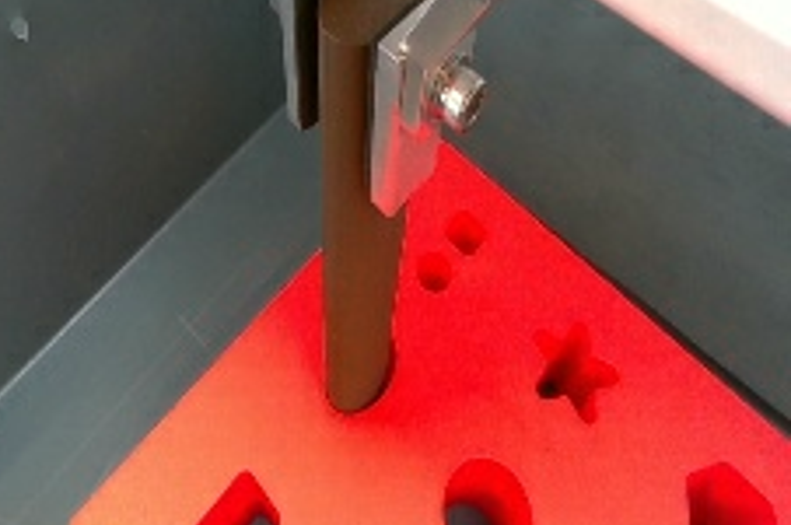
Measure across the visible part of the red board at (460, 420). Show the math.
Actual size ~ 24.9 cm
Edge pixels: (166, 420), (757, 420)
Size in the image = 757 - 166 = 591 px
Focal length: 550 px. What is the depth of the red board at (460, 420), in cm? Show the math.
Depth = focal length * actual size / size in the image = 550 * 24.9 / 591 = 23.2 cm
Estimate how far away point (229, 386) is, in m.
0.239
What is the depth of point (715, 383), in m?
0.234
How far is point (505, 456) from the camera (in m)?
0.222
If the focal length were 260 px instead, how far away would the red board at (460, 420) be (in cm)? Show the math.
Depth = focal length * actual size / size in the image = 260 * 24.9 / 591 = 11.0 cm
